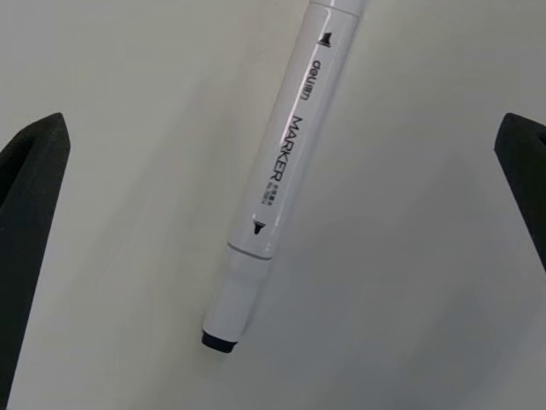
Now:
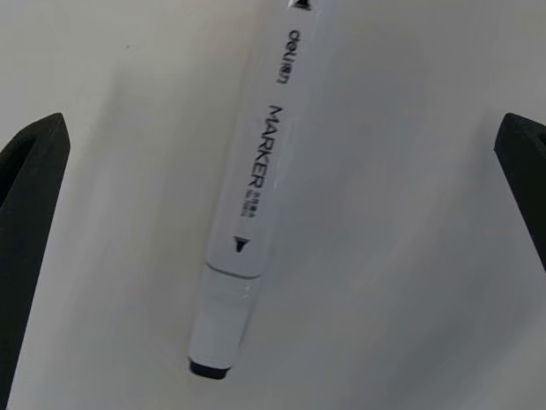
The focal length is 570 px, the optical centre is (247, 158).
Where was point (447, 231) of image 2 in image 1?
[425, 239]
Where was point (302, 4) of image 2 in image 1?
[324, 42]
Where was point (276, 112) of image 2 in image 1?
[297, 121]
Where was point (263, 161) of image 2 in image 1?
[284, 160]
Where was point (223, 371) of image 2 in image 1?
[231, 344]
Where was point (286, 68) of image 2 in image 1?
[308, 88]
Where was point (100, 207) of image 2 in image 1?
[145, 193]
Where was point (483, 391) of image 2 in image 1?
[449, 390]
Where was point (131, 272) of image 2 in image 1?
[162, 253]
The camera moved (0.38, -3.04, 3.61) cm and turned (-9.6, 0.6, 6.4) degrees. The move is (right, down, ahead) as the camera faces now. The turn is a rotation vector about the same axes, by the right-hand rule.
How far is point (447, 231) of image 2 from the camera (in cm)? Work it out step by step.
Same point in image 1: (425, 239)
Lens distortion: small
With the camera's turn undone = (425, 239) rotated by (9.6, -0.6, -6.4) degrees = (420, 123)
Disparity in y = 123 − 231 = -108 px
Pixels from centre = 123 − 158 = -35 px
Depth = (focal length × move down − pixels from centre × move ahead) ÷ disparity = (570 × (-3.04) − (-35) × 3.61) ÷ (-108) = (-1732.8 − (-126.35)) ÷ (-108) = -1606.45 ÷ (-108) = 14.9 cm
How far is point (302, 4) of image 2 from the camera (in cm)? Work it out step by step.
Same point in image 1: (324, 42)
Lens distortion: small
With the camera's turn undone = (324, 42) rotated by (9.6, -0.6, -6.4) degrees = (302, -70)
Disparity in y = -70 − 4 = -74 px
Pixels from centre = -70 − 158 = -228 px
Depth = (focal length × move down − pixels from centre × move ahead) ÷ disparity = (570 × (-3.04) − (-228) × 3.61) ÷ (-74) = (-1732.8 − (-823.08)) ÷ (-74) = -909.72 ÷ (-74) = 12.3 cm
